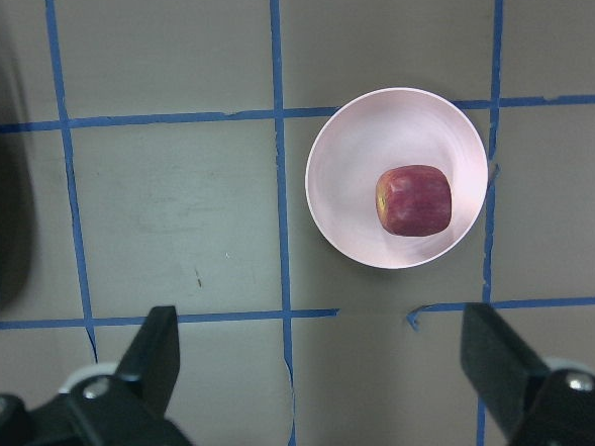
**Question:** Which side of the apple would you tap to send it toward the middle of the picture, left or right?
(1) left
(2) right
**Answer:** 2

**Question:** If the camera were level and pointing due north, would the apple be toward the west or east?
(1) east
(2) west
**Answer:** 1

